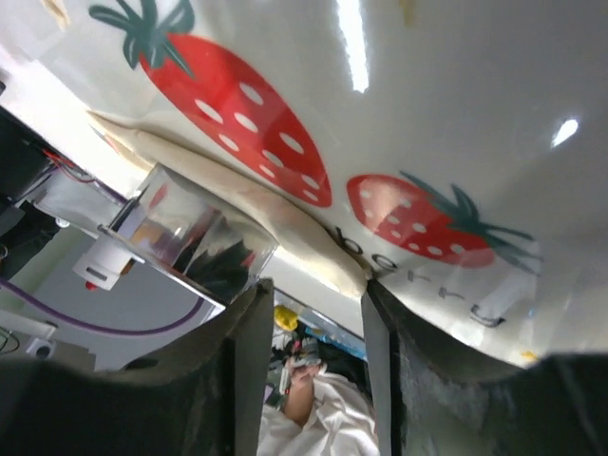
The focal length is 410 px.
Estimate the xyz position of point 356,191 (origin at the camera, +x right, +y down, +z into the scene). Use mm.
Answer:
(11, -8, 85)

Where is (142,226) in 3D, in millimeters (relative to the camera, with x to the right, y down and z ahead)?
(-54, 0, 139)

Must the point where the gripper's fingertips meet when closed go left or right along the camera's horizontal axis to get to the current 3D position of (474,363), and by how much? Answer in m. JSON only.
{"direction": "right", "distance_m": 0.024}

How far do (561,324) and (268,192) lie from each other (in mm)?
82

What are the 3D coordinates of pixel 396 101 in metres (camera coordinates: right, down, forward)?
(0.012, -0.016, 0.051)

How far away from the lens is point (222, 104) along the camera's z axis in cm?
8.6

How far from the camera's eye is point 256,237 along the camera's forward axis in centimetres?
14.6

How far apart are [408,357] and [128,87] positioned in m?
0.101

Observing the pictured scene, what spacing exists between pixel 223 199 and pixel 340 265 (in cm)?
4.5

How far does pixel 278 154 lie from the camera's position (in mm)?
92

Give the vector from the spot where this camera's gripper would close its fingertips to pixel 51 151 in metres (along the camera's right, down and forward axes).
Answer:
(-0.247, -0.093, 0.253)

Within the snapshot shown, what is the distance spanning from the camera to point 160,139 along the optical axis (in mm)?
139

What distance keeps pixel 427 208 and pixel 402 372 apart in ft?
0.098

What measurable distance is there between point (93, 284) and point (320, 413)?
0.633m

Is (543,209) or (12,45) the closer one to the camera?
(543,209)

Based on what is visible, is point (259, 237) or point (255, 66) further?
point (259, 237)

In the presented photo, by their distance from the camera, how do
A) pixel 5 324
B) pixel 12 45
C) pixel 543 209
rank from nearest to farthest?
pixel 543 209 < pixel 12 45 < pixel 5 324

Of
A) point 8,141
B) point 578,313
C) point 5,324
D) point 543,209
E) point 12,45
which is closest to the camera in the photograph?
point 543,209

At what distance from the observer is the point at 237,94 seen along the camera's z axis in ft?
0.254

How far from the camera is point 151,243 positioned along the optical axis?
0.136m

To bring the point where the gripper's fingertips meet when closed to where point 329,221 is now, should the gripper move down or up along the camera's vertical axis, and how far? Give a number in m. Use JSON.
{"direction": "up", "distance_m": 0.022}

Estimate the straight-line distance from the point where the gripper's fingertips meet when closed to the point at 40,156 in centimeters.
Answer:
37.1

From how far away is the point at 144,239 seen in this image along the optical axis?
0.449 ft

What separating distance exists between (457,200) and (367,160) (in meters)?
0.017

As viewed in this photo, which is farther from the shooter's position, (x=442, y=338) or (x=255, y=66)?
(x=442, y=338)

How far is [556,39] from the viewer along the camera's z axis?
33mm

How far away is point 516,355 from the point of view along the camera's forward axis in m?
0.126
